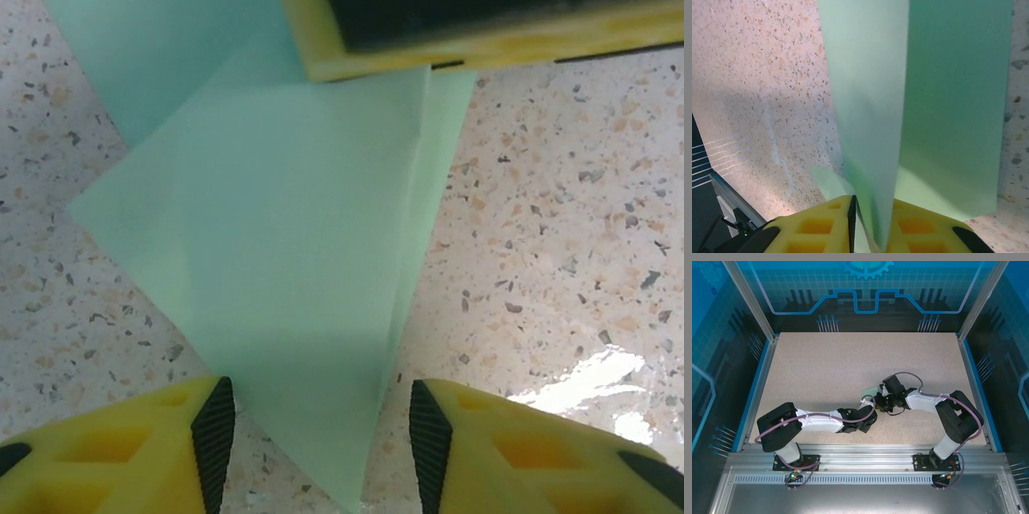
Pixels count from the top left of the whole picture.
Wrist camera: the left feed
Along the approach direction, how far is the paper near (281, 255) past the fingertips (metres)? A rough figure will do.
0.03 m
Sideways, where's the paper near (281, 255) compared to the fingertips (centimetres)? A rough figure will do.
1 cm left
